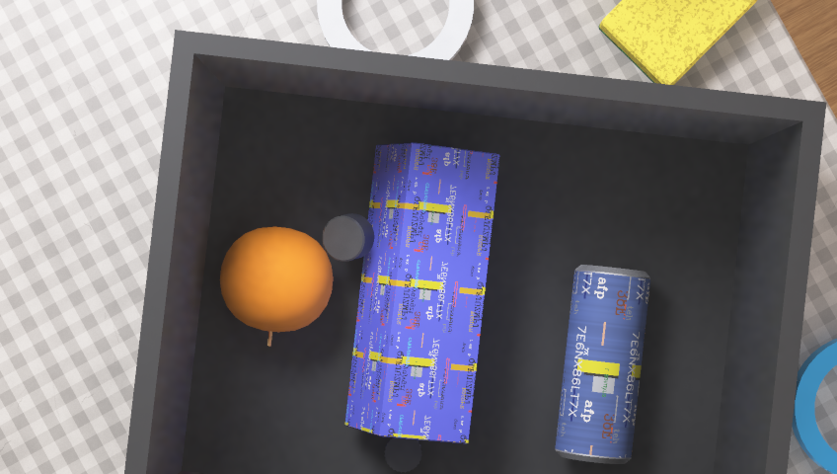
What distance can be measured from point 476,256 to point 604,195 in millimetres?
125

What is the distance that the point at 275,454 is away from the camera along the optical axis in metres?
1.54

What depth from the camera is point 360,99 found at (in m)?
1.53

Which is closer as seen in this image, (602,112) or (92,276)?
(602,112)

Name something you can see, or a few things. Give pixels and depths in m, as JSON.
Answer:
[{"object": "cylinder", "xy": [347, 237], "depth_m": 1.490}, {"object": "cap", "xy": [403, 453], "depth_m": 1.524}]

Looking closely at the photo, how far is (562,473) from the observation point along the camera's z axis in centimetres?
154.0

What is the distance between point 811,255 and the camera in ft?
5.07

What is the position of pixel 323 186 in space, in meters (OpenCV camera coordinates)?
(-0.068, -0.036, 1.544)

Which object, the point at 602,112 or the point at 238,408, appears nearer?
the point at 602,112

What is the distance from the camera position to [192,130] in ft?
4.50

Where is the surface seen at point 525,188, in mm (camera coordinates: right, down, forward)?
(76, -35, 1544)

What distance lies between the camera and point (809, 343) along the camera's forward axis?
1.54 m

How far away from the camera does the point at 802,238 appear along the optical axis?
4.353 feet

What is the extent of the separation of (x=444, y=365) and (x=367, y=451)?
0.11m

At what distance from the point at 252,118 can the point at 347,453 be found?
24.7 centimetres

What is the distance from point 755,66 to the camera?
155.0cm

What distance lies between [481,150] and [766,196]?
0.22 metres

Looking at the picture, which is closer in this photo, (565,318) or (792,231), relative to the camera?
(792,231)
